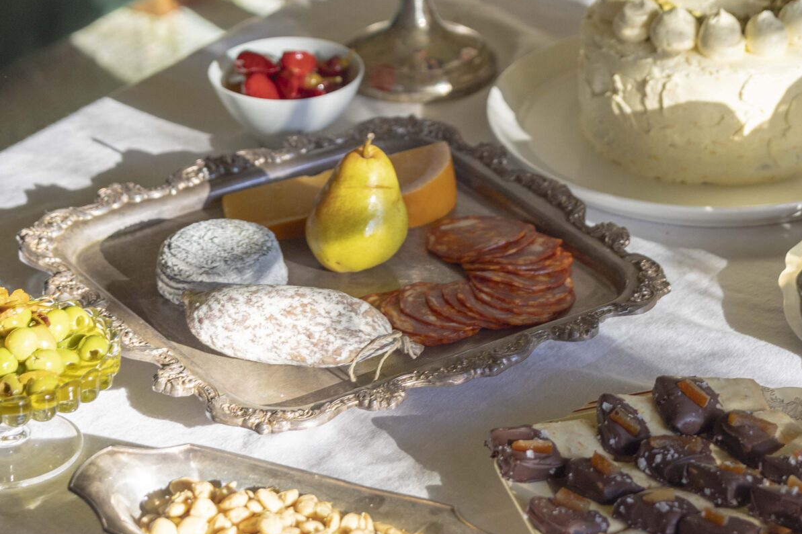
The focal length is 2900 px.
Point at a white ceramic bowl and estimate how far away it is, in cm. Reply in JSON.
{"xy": [286, 108], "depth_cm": 210.0}
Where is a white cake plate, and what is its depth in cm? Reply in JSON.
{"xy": [625, 194], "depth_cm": 204.9}
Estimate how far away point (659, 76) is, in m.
2.020
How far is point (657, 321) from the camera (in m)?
1.921
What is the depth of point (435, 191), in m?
1.995
